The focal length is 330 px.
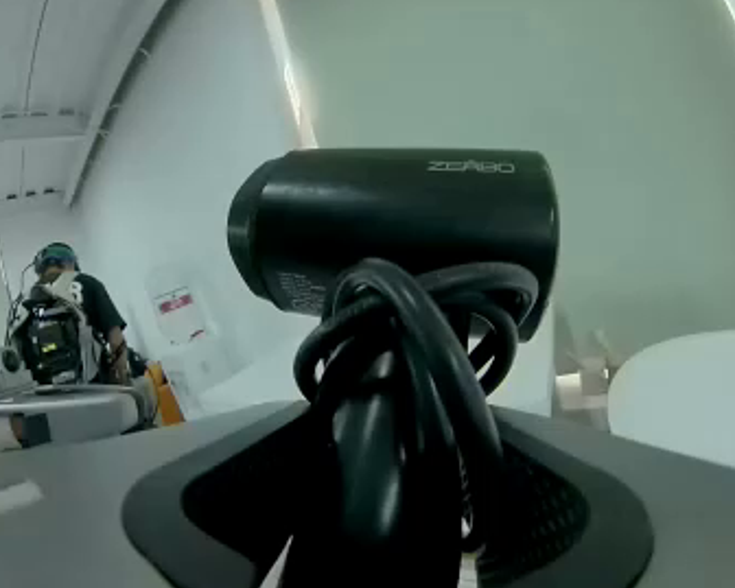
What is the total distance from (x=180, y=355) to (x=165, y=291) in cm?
35.6

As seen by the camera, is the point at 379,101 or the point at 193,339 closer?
the point at 379,101

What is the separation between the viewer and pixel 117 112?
79.58 inches

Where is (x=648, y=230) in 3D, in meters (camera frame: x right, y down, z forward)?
(0.808, -0.160, 0.752)

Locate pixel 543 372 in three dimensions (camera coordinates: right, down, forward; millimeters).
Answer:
(313, 149, 548)

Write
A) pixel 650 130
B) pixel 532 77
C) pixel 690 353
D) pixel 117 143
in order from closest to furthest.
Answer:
pixel 690 353 < pixel 650 130 < pixel 532 77 < pixel 117 143

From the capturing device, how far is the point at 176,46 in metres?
1.420

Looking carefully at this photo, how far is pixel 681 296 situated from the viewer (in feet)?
2.455

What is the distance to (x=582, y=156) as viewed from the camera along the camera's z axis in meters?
0.788

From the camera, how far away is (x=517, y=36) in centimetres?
75.4

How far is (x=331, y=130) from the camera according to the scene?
1.209m

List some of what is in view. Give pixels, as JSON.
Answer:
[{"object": "black cord", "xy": [442, 377]}]

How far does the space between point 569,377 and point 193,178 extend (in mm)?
1914

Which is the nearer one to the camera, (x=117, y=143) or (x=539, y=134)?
(x=539, y=134)

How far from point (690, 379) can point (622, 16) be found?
37.90 inches

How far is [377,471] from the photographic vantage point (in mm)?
96

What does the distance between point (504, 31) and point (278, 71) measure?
911 mm

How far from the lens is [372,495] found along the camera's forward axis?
95 millimetres
